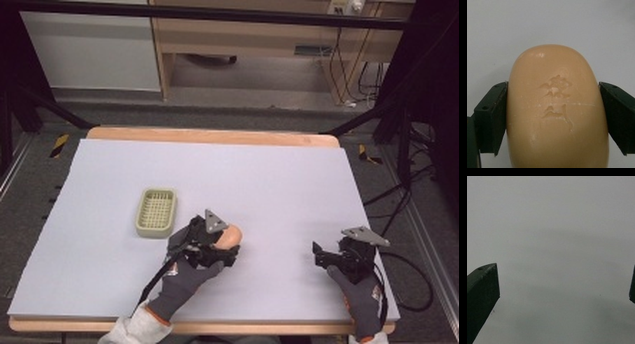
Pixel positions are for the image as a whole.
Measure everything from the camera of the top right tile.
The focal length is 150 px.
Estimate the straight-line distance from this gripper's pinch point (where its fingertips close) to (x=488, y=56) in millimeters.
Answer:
105

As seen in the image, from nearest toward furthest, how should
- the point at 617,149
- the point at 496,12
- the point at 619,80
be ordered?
the point at 617,149 → the point at 619,80 → the point at 496,12

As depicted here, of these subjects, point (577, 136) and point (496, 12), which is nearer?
point (577, 136)

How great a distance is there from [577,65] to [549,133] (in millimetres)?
44

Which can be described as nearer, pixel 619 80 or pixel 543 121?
pixel 543 121

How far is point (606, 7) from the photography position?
24.1 cm

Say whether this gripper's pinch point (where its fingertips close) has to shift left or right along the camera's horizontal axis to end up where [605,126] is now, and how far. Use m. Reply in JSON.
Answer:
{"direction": "right", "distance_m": 0.030}

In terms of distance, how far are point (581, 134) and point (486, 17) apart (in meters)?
0.207

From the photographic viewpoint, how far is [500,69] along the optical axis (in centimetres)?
16.9

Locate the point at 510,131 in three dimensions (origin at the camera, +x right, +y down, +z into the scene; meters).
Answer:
(-0.022, 0.025, 0.078)

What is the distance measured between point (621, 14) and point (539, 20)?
125 mm

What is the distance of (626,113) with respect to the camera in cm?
7.4

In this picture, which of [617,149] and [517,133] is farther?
[617,149]

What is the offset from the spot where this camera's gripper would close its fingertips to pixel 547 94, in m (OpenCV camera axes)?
(-0.002, -0.002, -0.034)

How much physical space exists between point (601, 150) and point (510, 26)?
0.609ft

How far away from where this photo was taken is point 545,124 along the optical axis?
2.86 inches

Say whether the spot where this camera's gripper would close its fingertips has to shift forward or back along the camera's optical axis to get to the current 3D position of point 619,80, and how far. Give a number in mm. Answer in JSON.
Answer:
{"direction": "forward", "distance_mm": 65}

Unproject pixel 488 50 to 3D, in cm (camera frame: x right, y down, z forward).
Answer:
(-7.7, -4.1, 17.9)

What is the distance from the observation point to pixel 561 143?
2.76 inches

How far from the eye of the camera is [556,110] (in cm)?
7.6

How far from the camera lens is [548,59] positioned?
0.090m

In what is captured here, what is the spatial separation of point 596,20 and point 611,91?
0.552ft

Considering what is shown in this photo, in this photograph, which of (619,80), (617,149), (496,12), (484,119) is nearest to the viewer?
(484,119)

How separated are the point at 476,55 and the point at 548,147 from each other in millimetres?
151

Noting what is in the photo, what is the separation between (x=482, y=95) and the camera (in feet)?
0.499

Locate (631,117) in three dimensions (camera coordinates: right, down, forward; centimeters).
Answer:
(3.6, 1.5, 7.2)

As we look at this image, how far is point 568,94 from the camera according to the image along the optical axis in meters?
0.081
